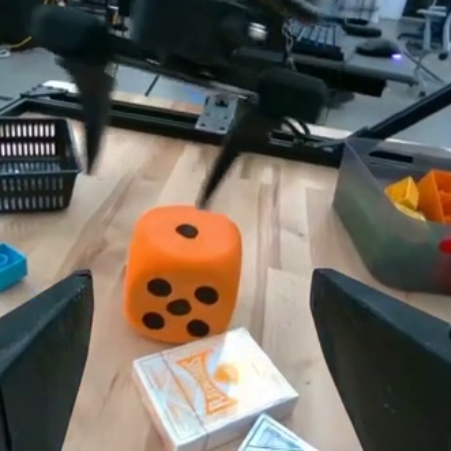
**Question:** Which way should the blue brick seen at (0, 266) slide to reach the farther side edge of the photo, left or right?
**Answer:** right

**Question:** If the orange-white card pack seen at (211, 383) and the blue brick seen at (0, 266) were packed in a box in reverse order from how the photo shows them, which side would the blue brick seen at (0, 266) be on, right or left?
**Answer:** right

